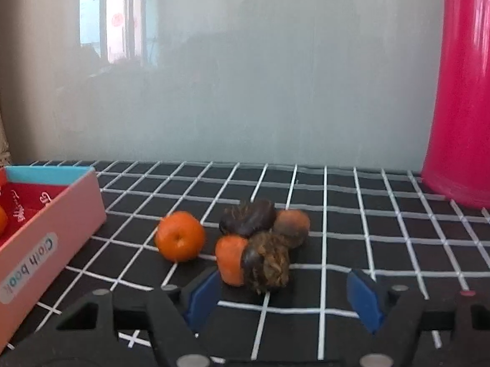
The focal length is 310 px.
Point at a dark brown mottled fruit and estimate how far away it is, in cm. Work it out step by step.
Position in the image: (264, 262)
Edge pixels: (265, 231), (265, 292)
Apparent span = 292 - 231 = 61 px
Actual span ~ 4.0 cm
Depth = focal length * actual span / apparent span = 310 * 4.0 / 61 = 20.3 cm
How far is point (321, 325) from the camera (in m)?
0.185
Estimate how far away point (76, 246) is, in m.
0.229
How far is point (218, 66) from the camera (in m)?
0.392
